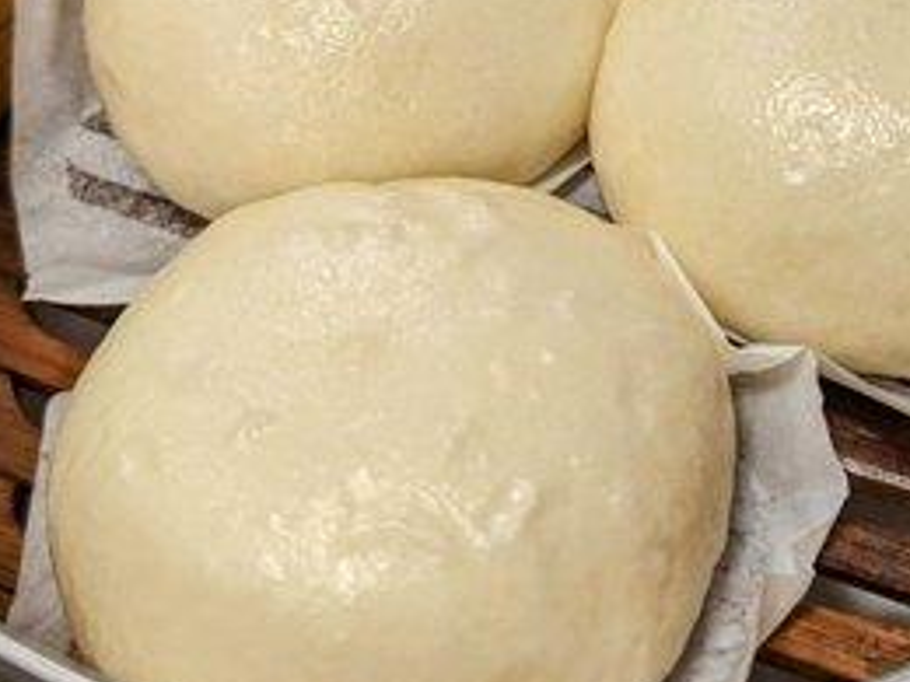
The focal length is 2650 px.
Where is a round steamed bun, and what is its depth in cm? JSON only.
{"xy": [400, 470], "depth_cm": 25.8}
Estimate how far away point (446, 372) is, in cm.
26.3
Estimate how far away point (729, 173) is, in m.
0.285
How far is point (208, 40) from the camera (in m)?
0.297
